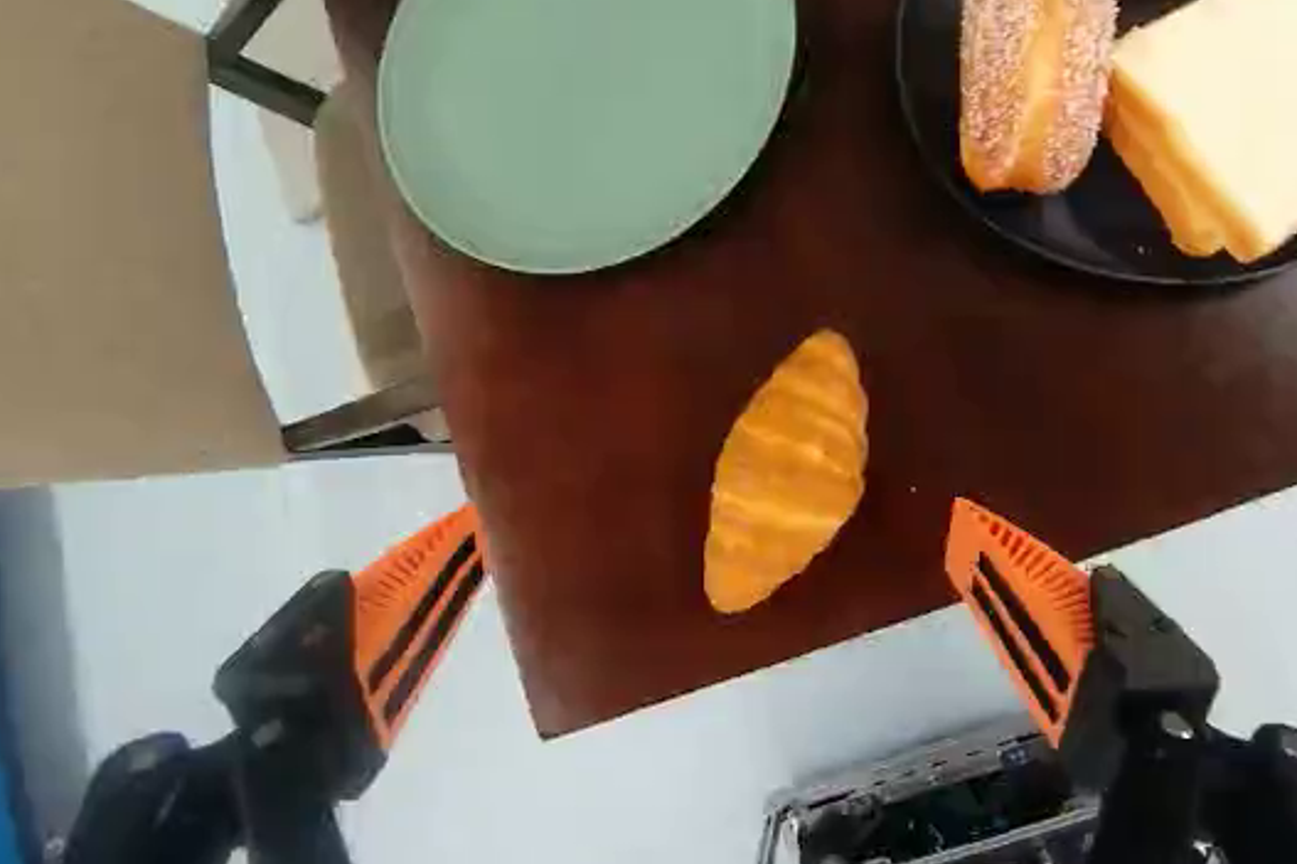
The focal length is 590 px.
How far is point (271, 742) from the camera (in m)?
0.100
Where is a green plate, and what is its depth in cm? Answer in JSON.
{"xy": [586, 67], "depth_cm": 35.0}
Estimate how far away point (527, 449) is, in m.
0.340
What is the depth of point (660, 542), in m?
0.320
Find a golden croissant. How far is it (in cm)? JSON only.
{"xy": [791, 473], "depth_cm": 26.5}
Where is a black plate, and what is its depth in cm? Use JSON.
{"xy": [1138, 254], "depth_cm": 28.3}
